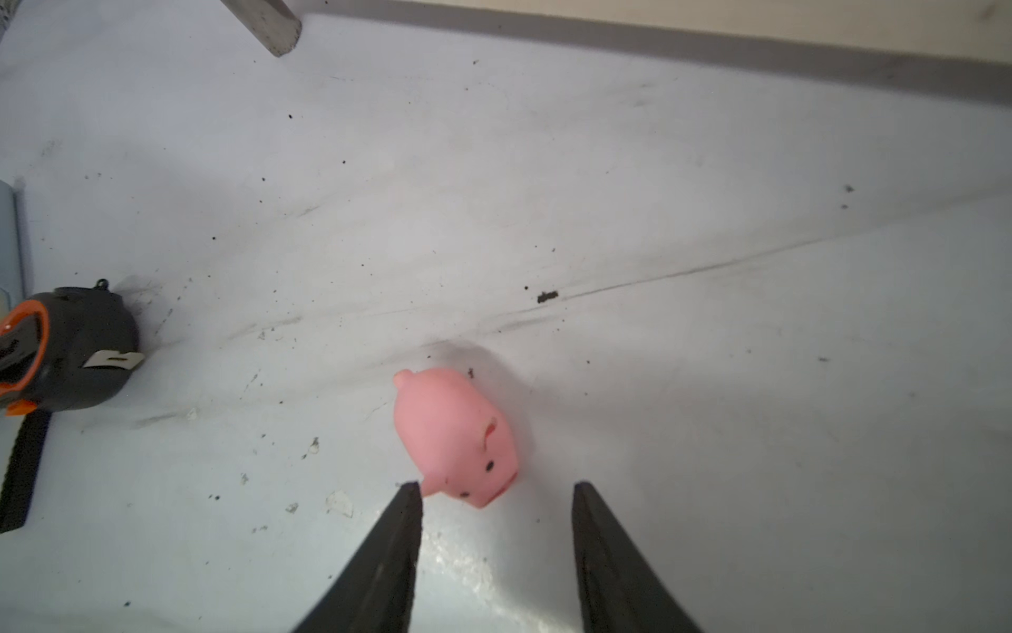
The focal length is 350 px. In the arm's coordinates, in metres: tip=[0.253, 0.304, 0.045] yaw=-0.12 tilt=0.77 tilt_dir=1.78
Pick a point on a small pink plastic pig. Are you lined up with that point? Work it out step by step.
Small pink plastic pig: pixel (455, 431)
Where the gripper would land if lowered straight down: (510, 481)
Gap right in the image ≈ -0.013 m
Gap up in the image ≈ 0.016 m
Image right, in the arm's axes = (cos(yaw), sin(yaw)) = (cos(-0.12), sin(-0.12)) = (0.993, -0.120)
Image up, in the arm's axes = (-sin(yaw), cos(yaw)) = (0.120, 0.993)
Move = gap right * image right + gap up * image up = -0.013 * (0.993, -0.120) + 0.016 * (0.120, 0.993) = (-0.011, 0.017) m
Target = tip + move = (0.253, 0.304) + (-0.011, 0.017) = (0.242, 0.321) m
Distance to move = sqrt((-0.011)^2 + 0.017^2) = 0.02025 m
Lined up (within 0.02 m)? 0.02025 >= 0.02, so no
